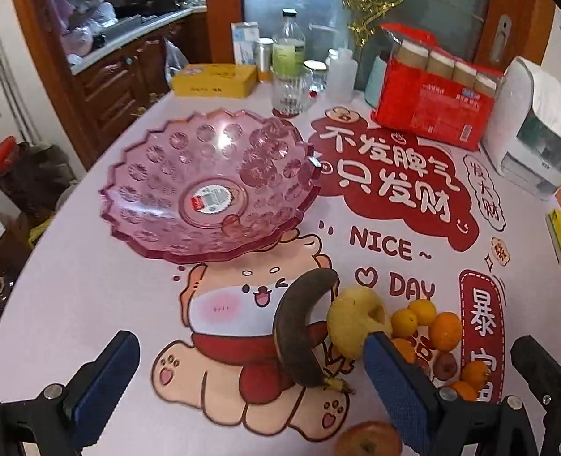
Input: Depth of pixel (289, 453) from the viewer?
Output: 20.0 cm from the camera.
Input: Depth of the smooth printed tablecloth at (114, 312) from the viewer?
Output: 26.9 cm from the camera.
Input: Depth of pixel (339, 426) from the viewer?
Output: 21.9 cm from the camera.
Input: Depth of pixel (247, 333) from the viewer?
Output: 27.2 cm from the camera.
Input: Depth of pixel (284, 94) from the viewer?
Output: 51.0 cm from the camera.
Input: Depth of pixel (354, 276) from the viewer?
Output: 32.2 cm from the camera.
